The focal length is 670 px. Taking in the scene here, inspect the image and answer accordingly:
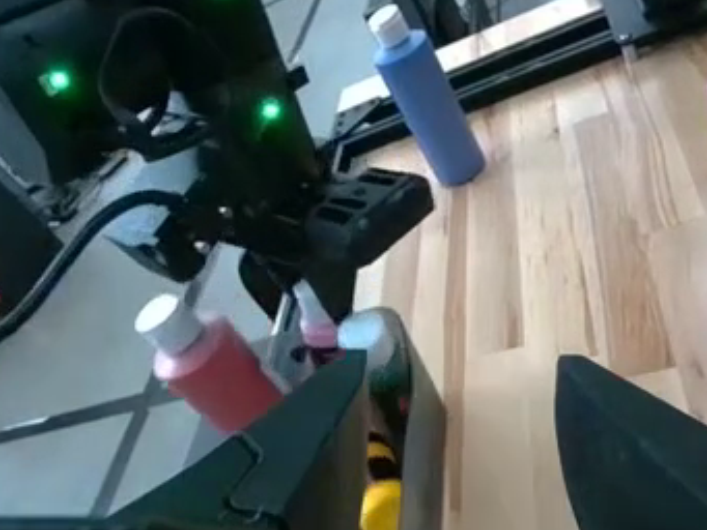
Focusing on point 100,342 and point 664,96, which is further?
point 100,342

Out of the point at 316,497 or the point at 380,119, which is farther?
the point at 380,119

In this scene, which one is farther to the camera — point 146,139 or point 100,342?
point 100,342

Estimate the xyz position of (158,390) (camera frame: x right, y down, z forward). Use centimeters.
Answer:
(-62.6, 40.8, 221.9)

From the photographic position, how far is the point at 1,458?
7.894 ft

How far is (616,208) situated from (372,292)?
210 mm

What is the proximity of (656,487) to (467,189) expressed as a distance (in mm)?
554

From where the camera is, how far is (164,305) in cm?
36.7

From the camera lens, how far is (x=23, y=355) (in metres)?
2.933

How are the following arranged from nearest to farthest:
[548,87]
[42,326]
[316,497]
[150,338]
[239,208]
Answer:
[316,497]
[239,208]
[150,338]
[548,87]
[42,326]

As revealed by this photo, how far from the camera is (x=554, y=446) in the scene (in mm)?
381

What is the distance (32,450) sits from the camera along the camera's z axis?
234.8 centimetres

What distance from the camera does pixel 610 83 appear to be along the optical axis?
2.014 feet

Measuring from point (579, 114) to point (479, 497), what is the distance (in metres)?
0.376

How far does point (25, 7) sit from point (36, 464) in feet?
7.671

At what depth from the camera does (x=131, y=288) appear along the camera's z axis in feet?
9.392

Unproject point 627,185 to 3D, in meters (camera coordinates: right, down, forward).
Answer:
(0.212, -0.062, 0.506)

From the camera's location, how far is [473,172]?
61.4 cm

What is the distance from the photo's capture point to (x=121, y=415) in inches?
87.56

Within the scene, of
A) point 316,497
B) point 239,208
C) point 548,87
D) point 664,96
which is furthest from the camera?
point 548,87

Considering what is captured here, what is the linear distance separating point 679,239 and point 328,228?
274 mm

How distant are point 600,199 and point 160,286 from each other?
2444 millimetres

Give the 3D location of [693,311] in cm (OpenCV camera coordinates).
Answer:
(20.9, 2.9, 39.6)
